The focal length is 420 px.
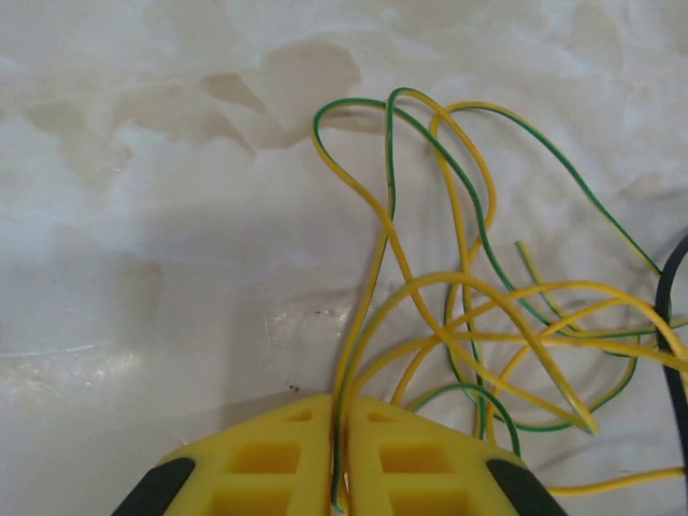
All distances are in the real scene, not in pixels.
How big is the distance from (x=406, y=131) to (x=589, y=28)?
81 millimetres

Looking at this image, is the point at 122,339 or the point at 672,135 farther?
the point at 672,135

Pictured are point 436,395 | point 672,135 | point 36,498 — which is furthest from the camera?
point 672,135

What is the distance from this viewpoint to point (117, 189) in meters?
0.09

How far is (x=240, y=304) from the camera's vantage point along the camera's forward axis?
94 millimetres

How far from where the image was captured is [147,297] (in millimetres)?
88

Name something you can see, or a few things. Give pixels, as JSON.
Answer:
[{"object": "yellow-and-green cable", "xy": [367, 302]}]

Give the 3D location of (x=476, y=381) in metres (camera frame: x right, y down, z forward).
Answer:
(0.036, 0.030, 0.107)

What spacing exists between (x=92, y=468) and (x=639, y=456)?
140 mm

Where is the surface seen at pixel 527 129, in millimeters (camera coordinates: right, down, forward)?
(56, -39, 124)

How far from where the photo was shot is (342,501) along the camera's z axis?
0.293ft

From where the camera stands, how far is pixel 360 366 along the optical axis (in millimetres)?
99

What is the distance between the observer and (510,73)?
12.5 cm

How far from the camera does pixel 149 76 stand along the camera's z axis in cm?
9.5

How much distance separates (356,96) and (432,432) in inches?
3.22

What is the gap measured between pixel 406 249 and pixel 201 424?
0.06 metres

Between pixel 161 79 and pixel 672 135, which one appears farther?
pixel 672 135

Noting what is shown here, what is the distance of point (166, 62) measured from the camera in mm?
96
